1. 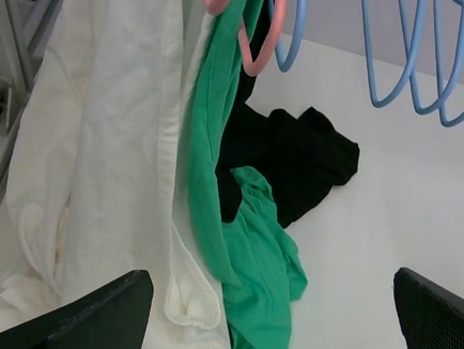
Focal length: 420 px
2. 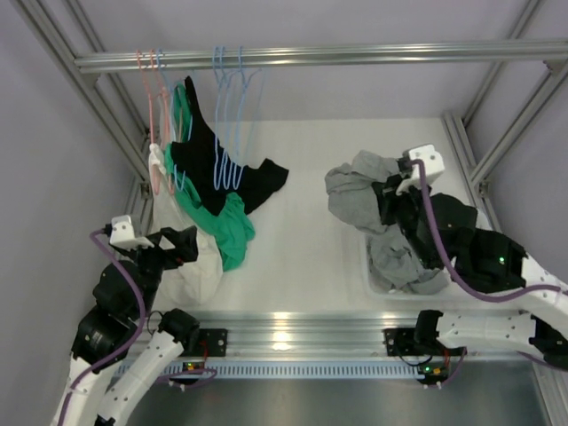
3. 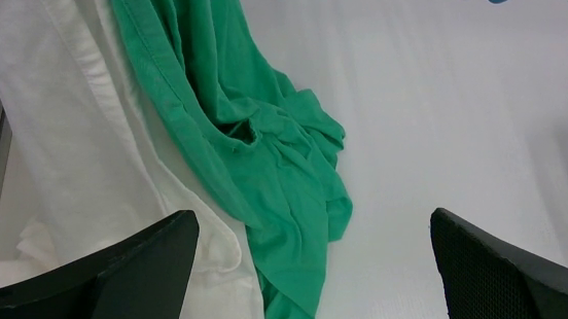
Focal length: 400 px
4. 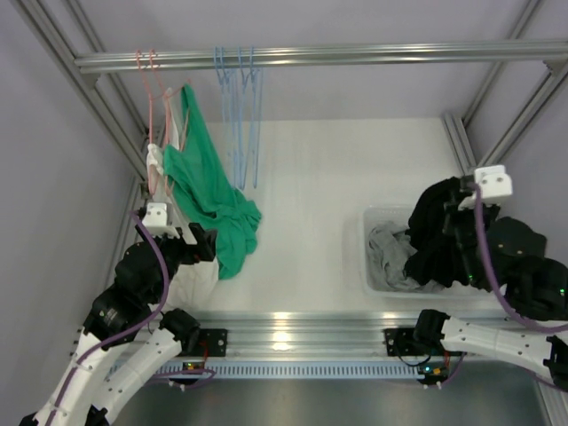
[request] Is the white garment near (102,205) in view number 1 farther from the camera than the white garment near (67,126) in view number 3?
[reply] yep
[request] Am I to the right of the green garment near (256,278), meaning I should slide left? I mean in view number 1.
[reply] yep
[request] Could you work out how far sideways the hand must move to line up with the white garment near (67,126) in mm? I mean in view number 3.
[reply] left by 115
